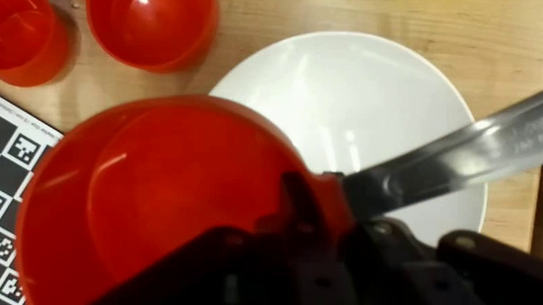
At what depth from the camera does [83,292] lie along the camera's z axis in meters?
0.18

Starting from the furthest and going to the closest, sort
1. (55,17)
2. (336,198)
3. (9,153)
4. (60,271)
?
(9,153)
(55,17)
(60,271)
(336,198)

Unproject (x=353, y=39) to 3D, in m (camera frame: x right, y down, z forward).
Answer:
(0.043, -0.060, 0.270)

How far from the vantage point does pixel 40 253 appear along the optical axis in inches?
6.80

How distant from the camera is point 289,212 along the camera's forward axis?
0.475ft

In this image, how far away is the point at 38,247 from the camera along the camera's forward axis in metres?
0.17

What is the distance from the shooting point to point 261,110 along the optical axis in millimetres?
305

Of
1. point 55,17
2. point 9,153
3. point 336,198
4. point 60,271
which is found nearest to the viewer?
point 336,198

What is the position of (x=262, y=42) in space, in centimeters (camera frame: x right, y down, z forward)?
(-0.6, -7.3, 33.4)

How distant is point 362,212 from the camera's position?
0.17 meters

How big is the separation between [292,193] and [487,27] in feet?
0.90

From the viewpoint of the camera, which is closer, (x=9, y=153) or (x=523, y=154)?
(x=523, y=154)

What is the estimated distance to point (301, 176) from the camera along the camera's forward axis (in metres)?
0.16

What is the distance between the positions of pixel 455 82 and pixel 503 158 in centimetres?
22.4

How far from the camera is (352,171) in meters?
0.33

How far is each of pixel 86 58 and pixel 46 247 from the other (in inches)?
6.67

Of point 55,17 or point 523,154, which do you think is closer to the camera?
point 523,154

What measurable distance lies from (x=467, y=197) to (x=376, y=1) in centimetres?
14.3

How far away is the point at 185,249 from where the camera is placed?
4.56 inches

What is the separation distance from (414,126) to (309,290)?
0.754 ft

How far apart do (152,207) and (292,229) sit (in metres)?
0.08

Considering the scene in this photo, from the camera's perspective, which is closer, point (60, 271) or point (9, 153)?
point (60, 271)

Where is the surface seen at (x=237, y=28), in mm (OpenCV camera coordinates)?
(-22, -81, 329)
